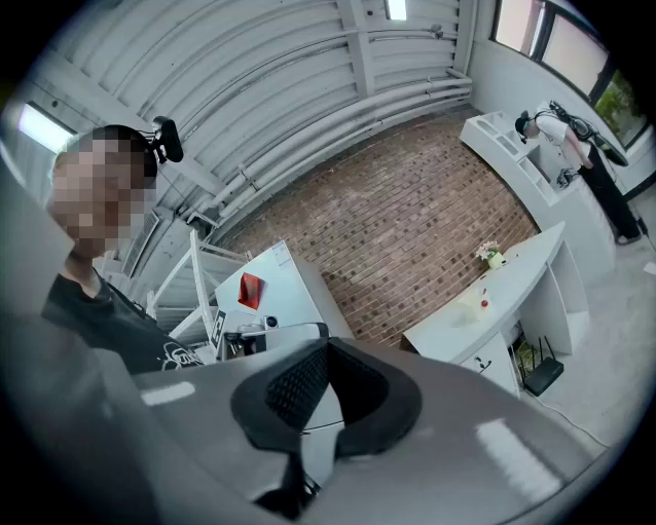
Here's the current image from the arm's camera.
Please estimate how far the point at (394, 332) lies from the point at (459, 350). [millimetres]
~631 millimetres.
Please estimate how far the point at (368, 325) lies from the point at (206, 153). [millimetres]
~2152 millimetres.
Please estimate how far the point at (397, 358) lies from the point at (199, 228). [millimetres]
~2251 millimetres.
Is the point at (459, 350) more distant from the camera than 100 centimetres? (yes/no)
No.
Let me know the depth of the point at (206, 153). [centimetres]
~110.7 centimetres.
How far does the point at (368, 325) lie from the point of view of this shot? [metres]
~1.093 metres.
